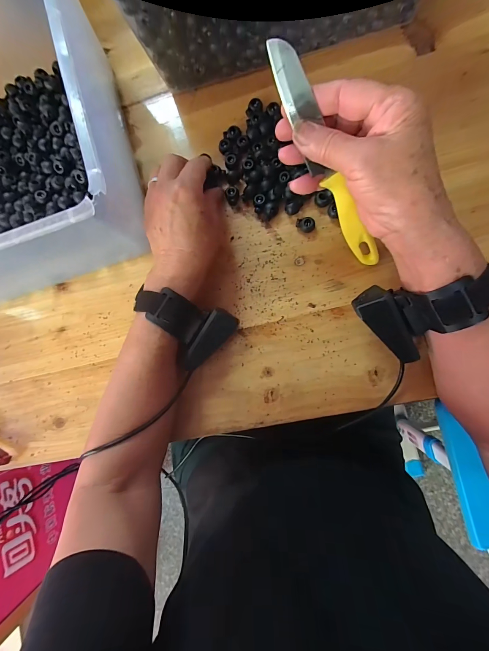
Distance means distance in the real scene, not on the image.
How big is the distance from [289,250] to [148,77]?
10.78 inches

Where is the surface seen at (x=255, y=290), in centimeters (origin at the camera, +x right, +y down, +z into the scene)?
(1.2, -3.8, 31.5)

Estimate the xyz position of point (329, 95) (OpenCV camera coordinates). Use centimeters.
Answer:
(5.8, -15.6, 19.6)

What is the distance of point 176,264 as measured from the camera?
0.856ft

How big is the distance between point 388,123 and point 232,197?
16.8 cm

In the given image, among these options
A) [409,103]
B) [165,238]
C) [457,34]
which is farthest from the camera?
[457,34]

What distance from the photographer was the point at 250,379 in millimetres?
311

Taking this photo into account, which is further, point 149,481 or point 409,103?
point 149,481

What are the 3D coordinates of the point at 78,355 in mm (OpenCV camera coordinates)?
(-195, 35, 340)

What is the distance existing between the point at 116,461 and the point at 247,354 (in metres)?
0.16

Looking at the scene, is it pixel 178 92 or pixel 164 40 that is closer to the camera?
pixel 164 40

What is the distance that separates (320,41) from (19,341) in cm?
47.8

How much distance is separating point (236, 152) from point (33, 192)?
0.23 metres

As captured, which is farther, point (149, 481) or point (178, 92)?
point (178, 92)

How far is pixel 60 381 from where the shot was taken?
34.2 centimetres

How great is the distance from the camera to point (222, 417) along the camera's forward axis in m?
0.31

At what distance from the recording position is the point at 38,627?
173 mm

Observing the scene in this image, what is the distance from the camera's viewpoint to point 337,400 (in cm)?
29.6

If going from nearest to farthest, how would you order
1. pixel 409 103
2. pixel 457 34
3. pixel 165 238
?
1. pixel 409 103
2. pixel 165 238
3. pixel 457 34

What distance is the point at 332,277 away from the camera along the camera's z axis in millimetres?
303

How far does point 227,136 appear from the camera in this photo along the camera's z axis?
31.8 centimetres

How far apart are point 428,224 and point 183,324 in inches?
8.16

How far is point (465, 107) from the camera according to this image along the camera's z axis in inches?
11.61
